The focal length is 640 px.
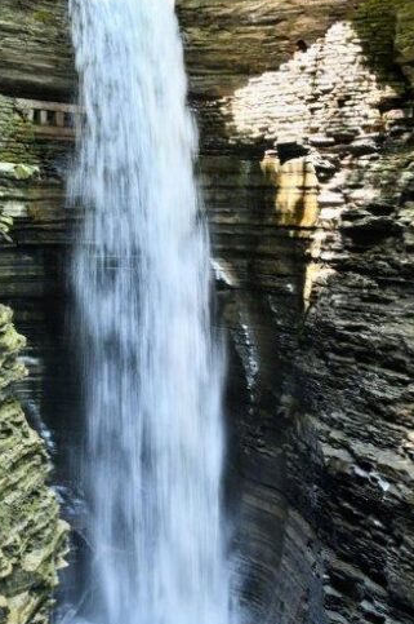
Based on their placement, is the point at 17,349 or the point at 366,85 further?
the point at 366,85

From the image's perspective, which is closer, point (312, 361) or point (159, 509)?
point (312, 361)

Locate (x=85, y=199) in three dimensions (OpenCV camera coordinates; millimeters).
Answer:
(-2715, -2511, 14132)

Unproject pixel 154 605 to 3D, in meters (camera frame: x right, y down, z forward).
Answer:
(-1.17, 6.43, 14.13)

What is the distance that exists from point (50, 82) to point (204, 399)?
25.8ft

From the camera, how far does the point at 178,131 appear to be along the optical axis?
1430 centimetres

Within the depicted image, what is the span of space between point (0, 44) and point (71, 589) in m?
12.4

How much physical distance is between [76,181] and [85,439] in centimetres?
589

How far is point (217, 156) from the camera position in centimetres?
1408

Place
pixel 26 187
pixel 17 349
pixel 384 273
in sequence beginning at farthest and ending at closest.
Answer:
pixel 26 187 → pixel 384 273 → pixel 17 349

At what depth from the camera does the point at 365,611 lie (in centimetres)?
970

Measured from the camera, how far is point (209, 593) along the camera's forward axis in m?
14.1

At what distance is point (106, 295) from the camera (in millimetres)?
14387

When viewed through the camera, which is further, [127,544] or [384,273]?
[127,544]

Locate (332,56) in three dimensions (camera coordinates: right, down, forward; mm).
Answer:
(2452, -5029, 12669)

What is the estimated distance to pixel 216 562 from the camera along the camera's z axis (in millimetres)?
14173

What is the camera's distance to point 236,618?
1364 centimetres

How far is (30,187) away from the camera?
44.4ft

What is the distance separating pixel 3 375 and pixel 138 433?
250 inches

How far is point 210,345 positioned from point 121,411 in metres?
2.53

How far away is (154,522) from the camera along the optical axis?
14393 millimetres

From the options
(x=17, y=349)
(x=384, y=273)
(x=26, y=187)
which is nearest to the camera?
(x=17, y=349)

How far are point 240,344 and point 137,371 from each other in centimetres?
247
